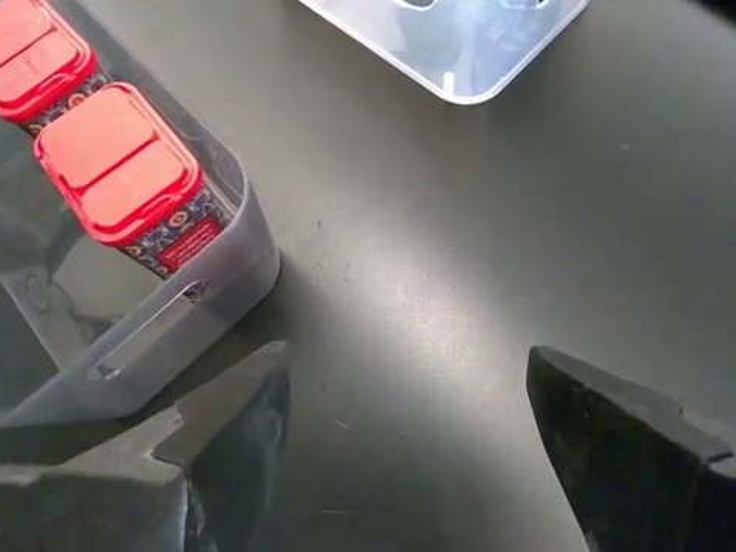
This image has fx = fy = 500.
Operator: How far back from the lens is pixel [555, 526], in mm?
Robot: around 215mm
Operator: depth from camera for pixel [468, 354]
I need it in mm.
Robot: around 245mm
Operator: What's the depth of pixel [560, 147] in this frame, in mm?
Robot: around 280mm
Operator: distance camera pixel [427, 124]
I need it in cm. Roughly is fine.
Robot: around 29cm
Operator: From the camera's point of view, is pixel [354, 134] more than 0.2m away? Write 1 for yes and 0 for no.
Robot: 1
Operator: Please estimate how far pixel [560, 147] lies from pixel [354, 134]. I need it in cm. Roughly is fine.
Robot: around 12cm
